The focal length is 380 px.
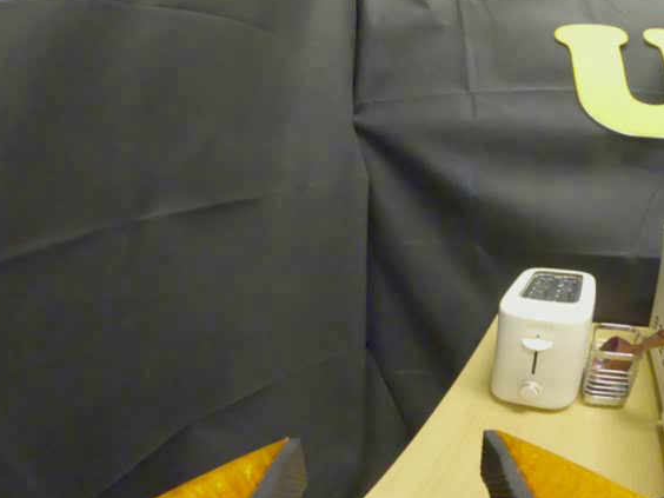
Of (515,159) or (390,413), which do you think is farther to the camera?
(390,413)

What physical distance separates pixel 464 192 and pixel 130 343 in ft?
2.40

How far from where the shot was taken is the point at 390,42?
817 millimetres

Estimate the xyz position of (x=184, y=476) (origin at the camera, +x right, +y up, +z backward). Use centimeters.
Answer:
(-27.4, -43.0, -50.3)

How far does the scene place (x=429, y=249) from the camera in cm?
87.2

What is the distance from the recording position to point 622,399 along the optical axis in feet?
1.30

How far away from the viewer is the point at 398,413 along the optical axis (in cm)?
102.2

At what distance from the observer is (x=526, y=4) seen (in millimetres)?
637

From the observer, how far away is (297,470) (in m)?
0.12

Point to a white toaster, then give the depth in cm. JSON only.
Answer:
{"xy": [540, 336], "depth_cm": 42.5}

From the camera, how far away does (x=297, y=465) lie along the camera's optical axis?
121 millimetres

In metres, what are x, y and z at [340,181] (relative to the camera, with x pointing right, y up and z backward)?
(0.016, 0.166, -0.806)

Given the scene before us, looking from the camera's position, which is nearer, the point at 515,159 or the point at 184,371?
the point at 184,371

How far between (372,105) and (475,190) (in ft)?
1.13

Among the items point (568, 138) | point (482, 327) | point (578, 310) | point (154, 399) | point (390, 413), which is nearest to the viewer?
point (578, 310)

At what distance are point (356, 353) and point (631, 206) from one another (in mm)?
733

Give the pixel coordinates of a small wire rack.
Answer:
[608, 371]

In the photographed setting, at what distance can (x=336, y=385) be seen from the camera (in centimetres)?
80.2

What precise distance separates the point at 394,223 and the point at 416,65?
0.45 m
